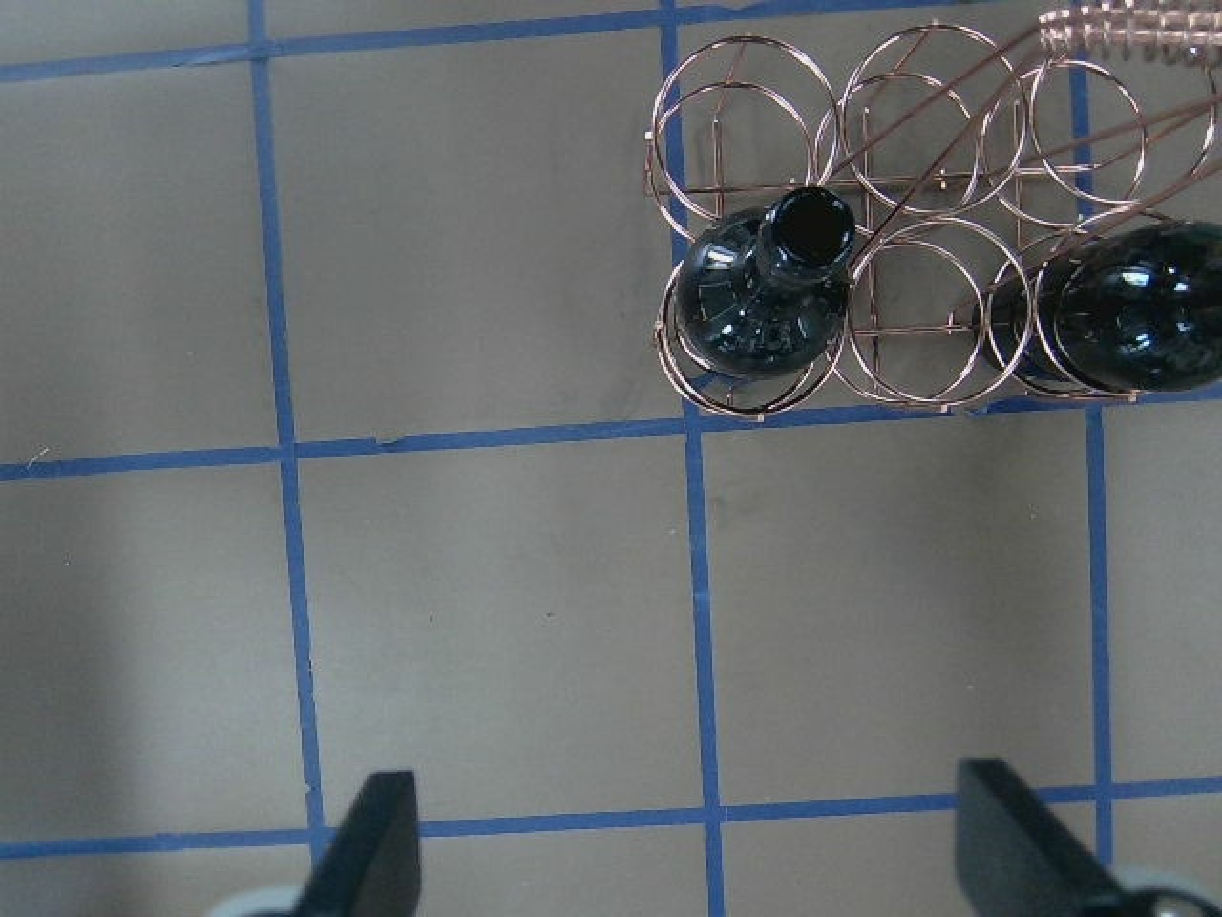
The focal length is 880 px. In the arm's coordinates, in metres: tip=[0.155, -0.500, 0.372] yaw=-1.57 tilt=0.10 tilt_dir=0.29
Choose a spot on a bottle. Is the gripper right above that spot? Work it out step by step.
Bottle: at (778, 314)
Where the gripper would land: (655, 554)
Offset right in the picture ≈ 0.046 m
Offset up in the picture ≈ 0.114 m
Picture right, in the arm's axes = (cos(yaw), sin(yaw)) = (cos(-1.57), sin(-1.57)) = (0.001, -1.000)
Picture up, in the arm's axes = (-sin(yaw), cos(yaw)) = (1.000, 0.001)
Move = offset right · picture right + offset up · picture up = 0.046 · (0.001, -1.000) + 0.114 · (1.000, 0.001) = (0.114, -0.046) m
Target = tip + move = (0.155, -0.500) + (0.114, -0.046) = (0.269, -0.546) m
Length of the move = √(0.114² + (-0.046)²) = 0.123 m
Lined up (within 0.02 m)? 0.123 ≥ 0.02, so no
